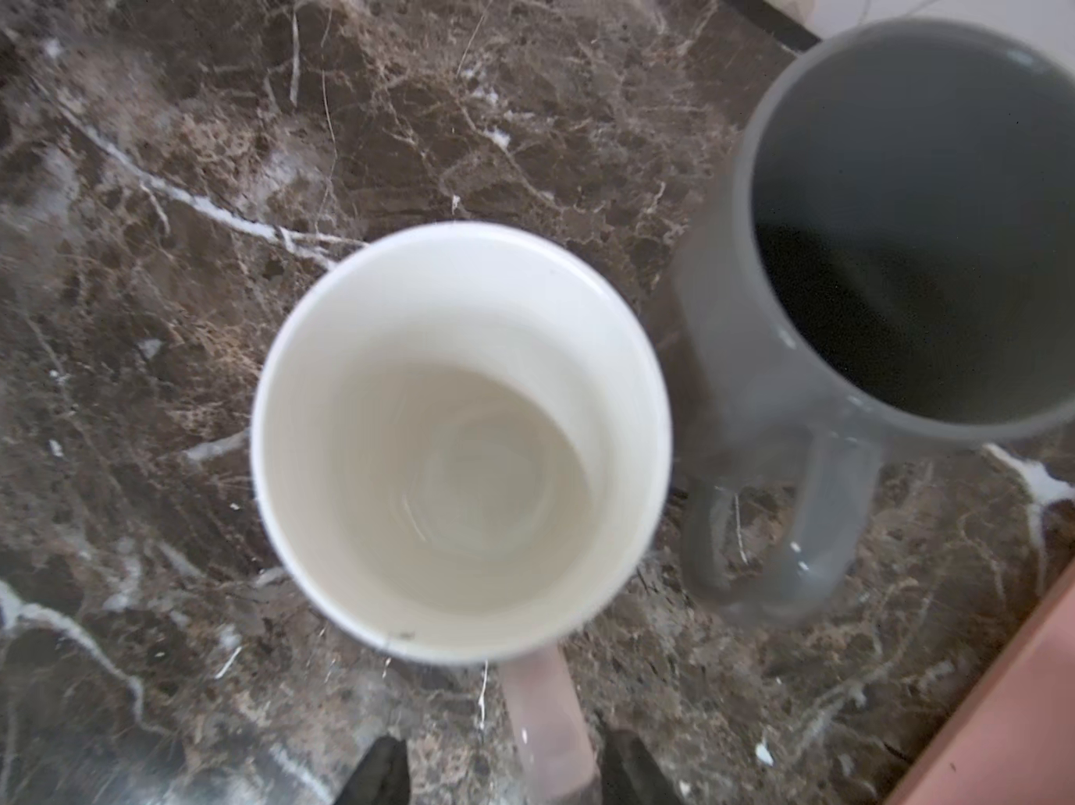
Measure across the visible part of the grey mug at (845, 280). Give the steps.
Physical size ≈ 6.6 cm
Opposite edges: (740, 138), (968, 446)
Apparent size = √((968 − 740)² + (446 − 138)²) = 383 px
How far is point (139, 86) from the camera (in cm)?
22.5
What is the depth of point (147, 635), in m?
0.19
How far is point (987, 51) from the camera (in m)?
0.10
